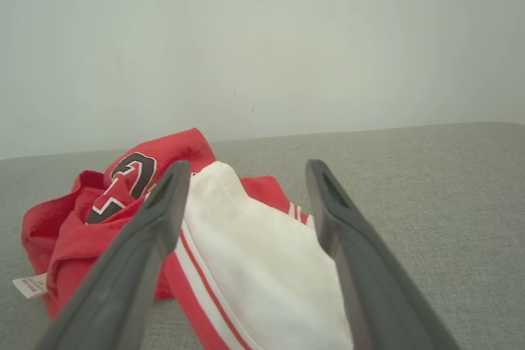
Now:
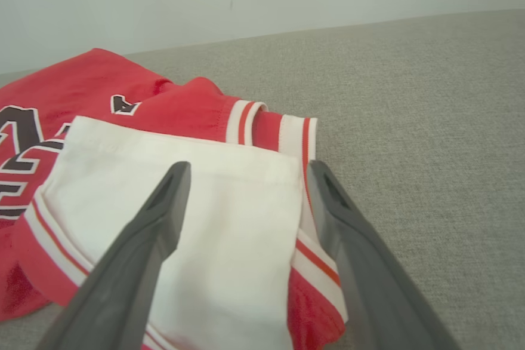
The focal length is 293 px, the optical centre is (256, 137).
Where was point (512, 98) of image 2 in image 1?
[482, 200]
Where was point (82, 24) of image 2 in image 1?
[126, 117]
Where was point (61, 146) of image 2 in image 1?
hidden
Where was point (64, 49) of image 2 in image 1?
[106, 136]
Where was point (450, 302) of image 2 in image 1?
out of view
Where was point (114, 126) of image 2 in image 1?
hidden
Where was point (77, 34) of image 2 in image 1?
[120, 125]
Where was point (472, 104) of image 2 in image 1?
[450, 204]
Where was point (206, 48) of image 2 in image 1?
[233, 146]
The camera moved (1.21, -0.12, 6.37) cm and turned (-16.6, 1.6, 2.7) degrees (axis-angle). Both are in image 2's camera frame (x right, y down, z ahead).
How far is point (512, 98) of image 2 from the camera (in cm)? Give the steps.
Same point in image 1: (482, 200)
Lens distortion: too large to triangulate
Estimated depth ≈ 20.9 cm
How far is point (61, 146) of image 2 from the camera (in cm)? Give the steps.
Same point in image 1: hidden, so can't triangulate
Estimated depth ≈ 16.3 cm
